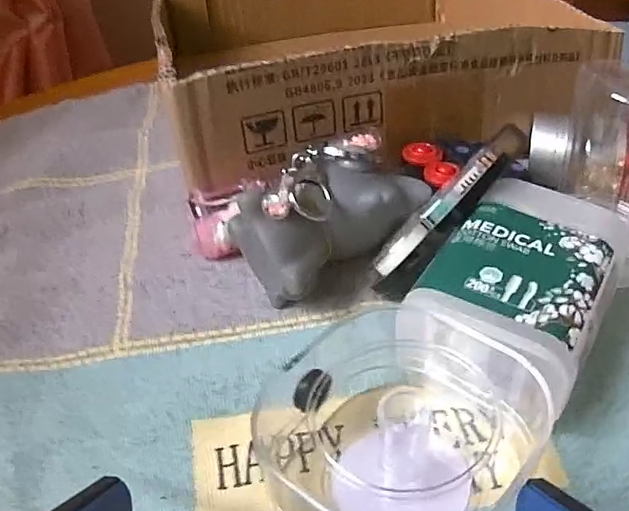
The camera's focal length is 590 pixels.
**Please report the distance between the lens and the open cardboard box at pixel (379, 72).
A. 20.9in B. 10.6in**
B

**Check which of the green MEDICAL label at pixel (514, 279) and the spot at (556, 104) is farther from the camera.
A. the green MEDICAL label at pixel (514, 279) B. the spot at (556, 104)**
B

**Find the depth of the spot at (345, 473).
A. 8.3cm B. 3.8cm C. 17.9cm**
C

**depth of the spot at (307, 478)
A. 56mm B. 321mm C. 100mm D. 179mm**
D

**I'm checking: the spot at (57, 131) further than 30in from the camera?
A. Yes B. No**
B

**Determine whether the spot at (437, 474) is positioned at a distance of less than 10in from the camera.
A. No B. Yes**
B

